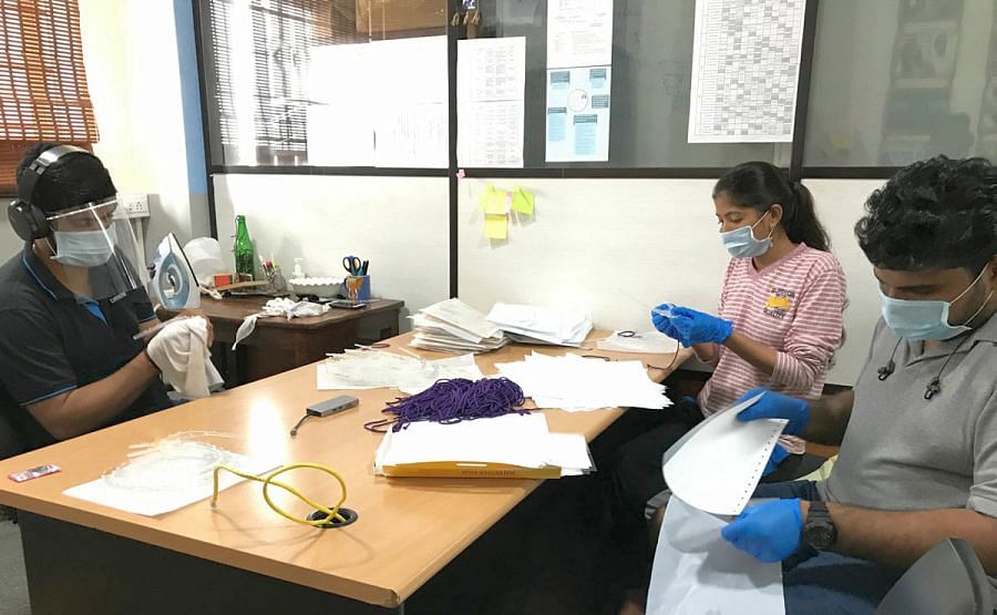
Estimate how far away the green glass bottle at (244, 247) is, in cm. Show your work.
Edges: (243, 214), (245, 279)
True size ≈ 29.4 cm
Size in the image = √((245 - 243)² + (279 - 214)²) = 65 px
Focal length ≈ 680 px
Depth = focal length × true size / size in the image = 680 × 29.4 / 65 = 307.6 cm
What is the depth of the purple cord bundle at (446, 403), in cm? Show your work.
Edges: (382, 411), (523, 391)
True size ≈ 31.4 cm
Size in the image = √((523 - 382)² + (411 - 391)²) = 142 px
Depth = focal length × true size / size in the image = 680 × 31.4 / 142 = 150.4 cm
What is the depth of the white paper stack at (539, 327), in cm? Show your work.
Edges: (486, 318), (592, 327)
True size ≈ 35.5 cm
Size in the image = √((592 - 486)² + (327 - 318)²) = 106 px
Depth = focal length × true size / size in the image = 680 × 35.5 / 106 = 227.7 cm
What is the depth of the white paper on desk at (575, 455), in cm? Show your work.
Edges: (550, 462), (592, 462)
True size ≈ 7.8 cm
Size in the image = 592 - 550 = 42 px
Depth = focal length × true size / size in the image = 680 × 7.8 / 42 = 126.3 cm
